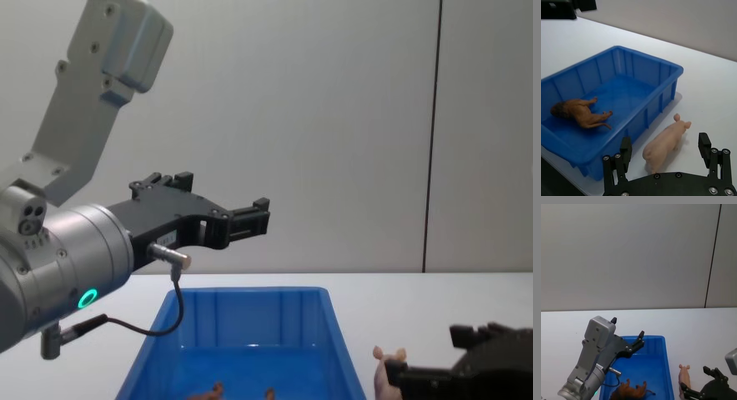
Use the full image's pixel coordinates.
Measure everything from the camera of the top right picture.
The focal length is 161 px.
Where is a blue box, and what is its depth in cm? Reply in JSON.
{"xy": [649, 57], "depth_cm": 34.3}
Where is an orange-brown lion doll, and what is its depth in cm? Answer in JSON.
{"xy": [581, 112], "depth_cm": 26.1}
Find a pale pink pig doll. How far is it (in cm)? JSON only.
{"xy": [663, 143], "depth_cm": 21.3}
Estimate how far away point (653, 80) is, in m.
0.369
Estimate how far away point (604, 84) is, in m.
0.371
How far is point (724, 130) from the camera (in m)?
0.298
